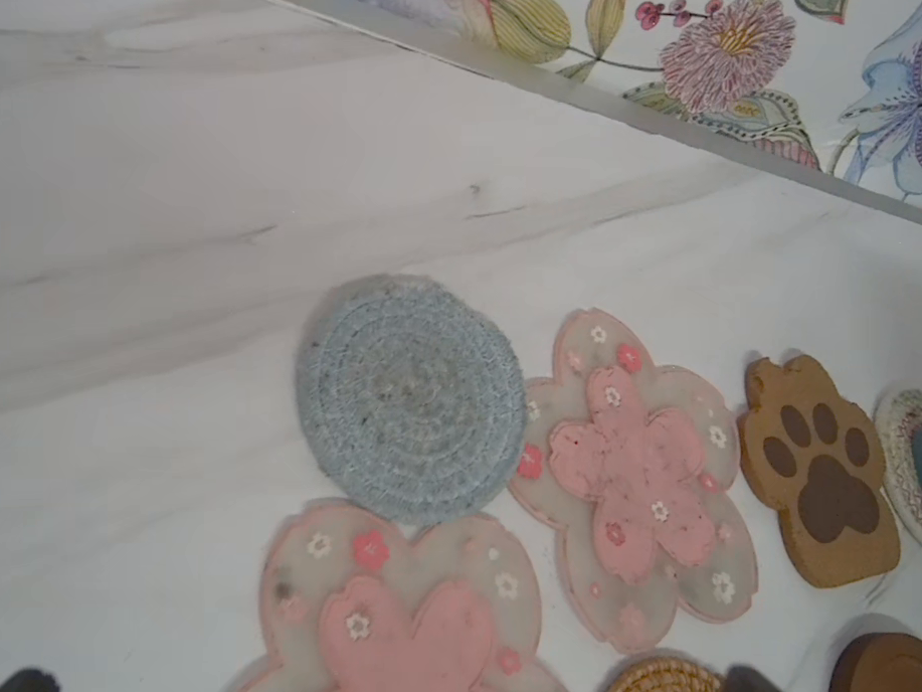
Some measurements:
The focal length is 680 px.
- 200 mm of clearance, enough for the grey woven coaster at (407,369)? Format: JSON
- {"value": true}
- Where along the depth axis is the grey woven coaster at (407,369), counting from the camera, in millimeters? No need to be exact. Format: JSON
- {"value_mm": 304}
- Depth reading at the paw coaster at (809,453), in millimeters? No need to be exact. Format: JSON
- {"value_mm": 387}
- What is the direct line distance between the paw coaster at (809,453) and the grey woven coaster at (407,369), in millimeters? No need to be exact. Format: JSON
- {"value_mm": 252}
